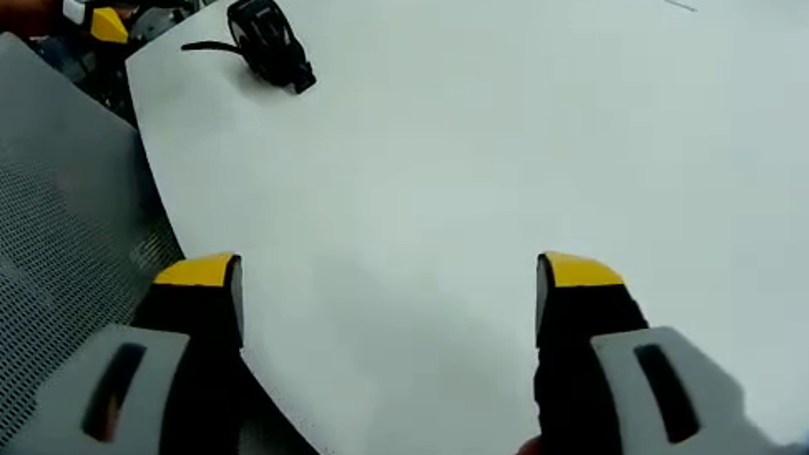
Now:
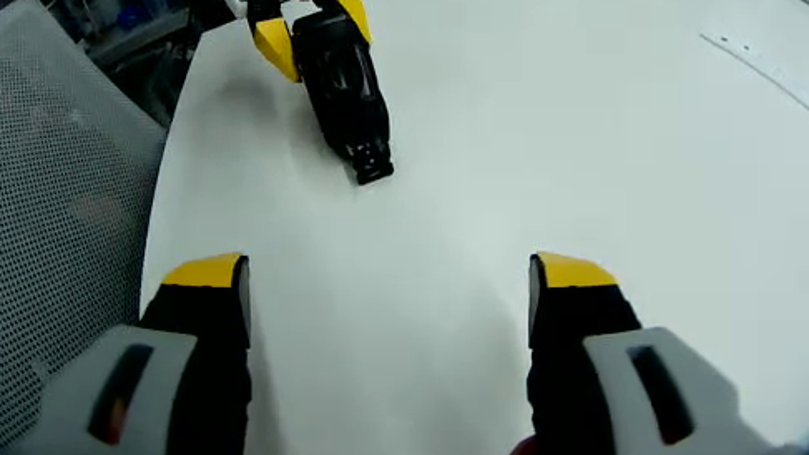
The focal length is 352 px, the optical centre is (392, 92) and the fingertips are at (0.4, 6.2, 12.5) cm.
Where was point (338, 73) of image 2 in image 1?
[268, 25]
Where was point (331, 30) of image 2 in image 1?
[256, 4]
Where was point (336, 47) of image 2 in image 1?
[266, 14]
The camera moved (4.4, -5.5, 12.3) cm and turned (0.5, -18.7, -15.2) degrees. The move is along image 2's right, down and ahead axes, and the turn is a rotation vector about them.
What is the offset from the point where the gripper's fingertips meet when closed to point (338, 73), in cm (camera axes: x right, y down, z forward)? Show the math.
In image 1: (268, 25)
Lens distortion: too large to triangulate
Estimated depth ~ 20.7 cm
Right of the camera = (x - centre x) * depth / focal length = (338 - 392) * 20.7 / 352 = -3.2 cm
Down from the camera = (y - centre y) * depth / focal length = (73 - 92) * 20.7 / 352 = -1.1 cm
Offset = (right, down, depth) - fingertips = (-3.2, -1.1, 20.7) - (0.4, 6.2, 12.5) = (-3.6, -7.3, 8.2) cm
If I closed now, would that point be between the fingertips? no
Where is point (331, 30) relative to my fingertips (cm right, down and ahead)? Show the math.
In image 1: (256, 4)
Lens distortion: too large to triangulate
Estimated depth ~ 21.0 cm
Right of the camera = (x - centre x) * depth / focal length = (331 - 392) * 21.0 / 352 = -3.6 cm
Down from the camera = (y - centre y) * depth / focal length = (30 - 92) * 21.0 / 352 = -3.7 cm
Offset = (right, down, depth) - fingertips = (-3.6, -3.7, 21.0) - (0.4, 6.2, 12.5) = (-4.0, -9.9, 8.5) cm
If I closed now, would that point be between the fingertips? no
